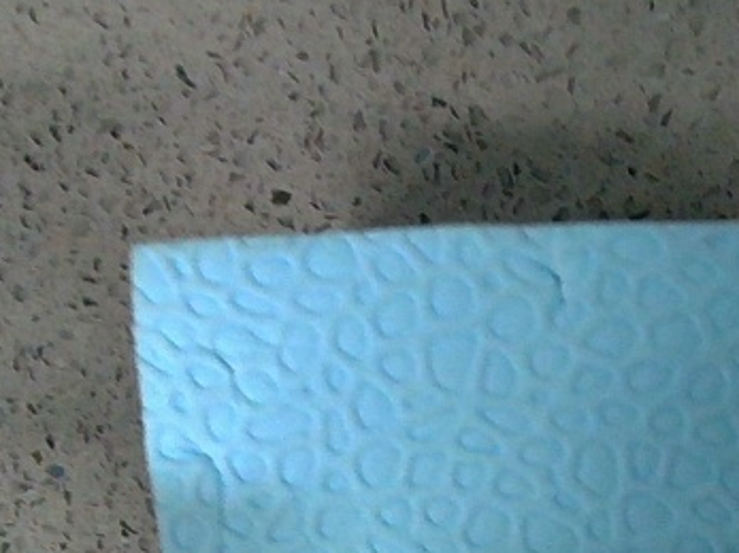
Not the pixel distance, the real one: how far is pixel 703,541 from pixel 360,430? Give it in cm.

Roughly 2.8 cm in a straight line.

More than 30 cm between the camera and pixel 62,366? True or false?

False.

How far apart are pixel 409,115 and pixel 510,500 in real space, point to point? Give it in cm.

Just about 7.7 cm.

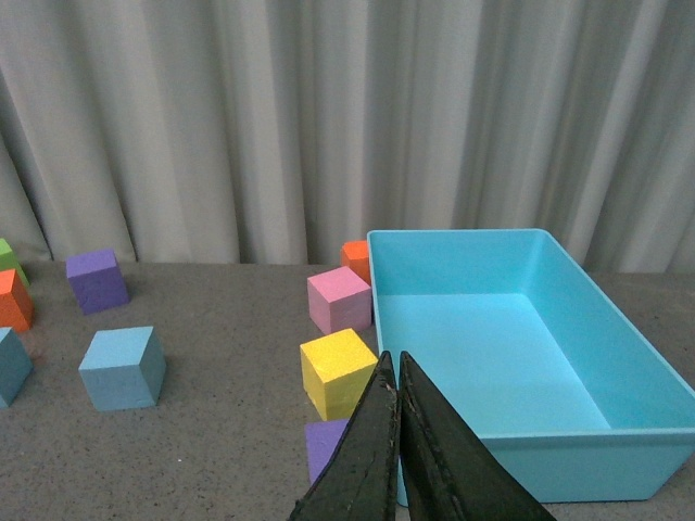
Not the pixel distance, the real one: how far is pixel 466,435 from pixel 298,370? Give it in cm.

Roughly 43.9 cm in a straight line.

More than 20 cm between the camera and pixel 298,370? True or false?

True.

How far apart are pixel 234,262 and pixel 169,177 in real space, point to point? Give it in cm.

Just about 16.8 cm.

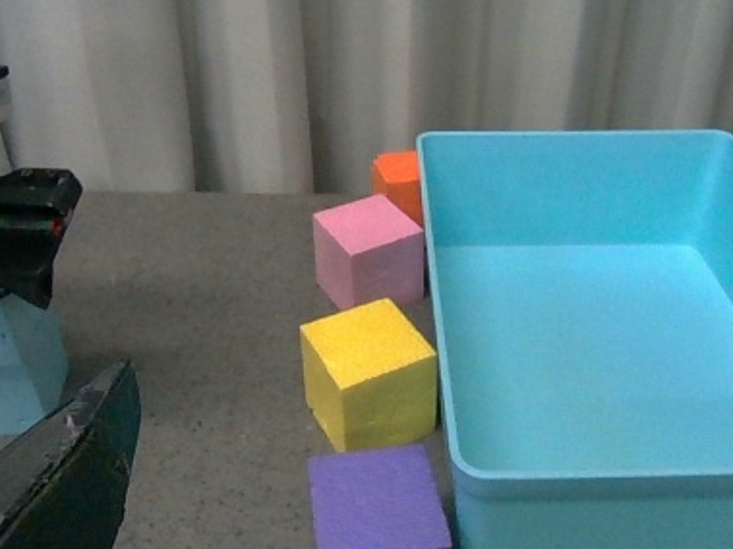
Not the pixel distance, the real one: how far is pixel 213,186 from pixel 140,176? Give it in cm.

Roughly 7.4 cm in a straight line.

More than 79 cm between the camera and pixel 279,404? True or false?

False.

How far apart are pixel 391,145 and pixel 343,176 in real space, point to point? Give it in cm.

Just about 7.0 cm.

